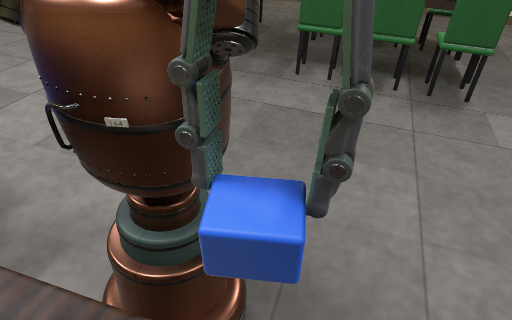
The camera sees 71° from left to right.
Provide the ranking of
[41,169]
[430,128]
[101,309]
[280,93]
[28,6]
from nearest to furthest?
[101,309]
[28,6]
[41,169]
[430,128]
[280,93]

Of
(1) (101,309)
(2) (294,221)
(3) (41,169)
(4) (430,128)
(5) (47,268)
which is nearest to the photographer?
(2) (294,221)

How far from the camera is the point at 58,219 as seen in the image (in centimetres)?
181.3

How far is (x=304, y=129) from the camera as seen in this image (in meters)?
2.691

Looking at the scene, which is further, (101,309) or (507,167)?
(507,167)

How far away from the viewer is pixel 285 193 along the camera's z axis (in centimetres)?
22.0

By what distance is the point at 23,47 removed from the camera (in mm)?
3856

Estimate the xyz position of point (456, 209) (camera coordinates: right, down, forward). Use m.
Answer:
(1.125, 0.278, 2.026)

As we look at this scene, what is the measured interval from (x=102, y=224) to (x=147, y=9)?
146.1 centimetres

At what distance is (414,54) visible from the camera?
4323 mm

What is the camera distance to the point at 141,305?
109.4 cm

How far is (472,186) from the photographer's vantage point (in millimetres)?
2211

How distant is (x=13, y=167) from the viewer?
2.143 m

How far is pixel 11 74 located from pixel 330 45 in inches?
134.21

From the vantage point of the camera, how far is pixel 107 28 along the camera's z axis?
0.585m

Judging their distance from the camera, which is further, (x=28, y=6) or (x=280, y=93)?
(x=280, y=93)

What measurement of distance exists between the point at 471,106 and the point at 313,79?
4.637 feet

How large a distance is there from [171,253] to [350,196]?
131.5cm

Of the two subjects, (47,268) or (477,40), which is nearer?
(47,268)

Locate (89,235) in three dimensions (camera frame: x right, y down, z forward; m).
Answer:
(-0.801, 0.363, 1.737)

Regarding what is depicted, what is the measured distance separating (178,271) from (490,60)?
4.667 meters

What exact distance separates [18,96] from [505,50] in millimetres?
5488

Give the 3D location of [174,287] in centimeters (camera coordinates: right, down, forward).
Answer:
(-23.5, 36.7, 104.0)
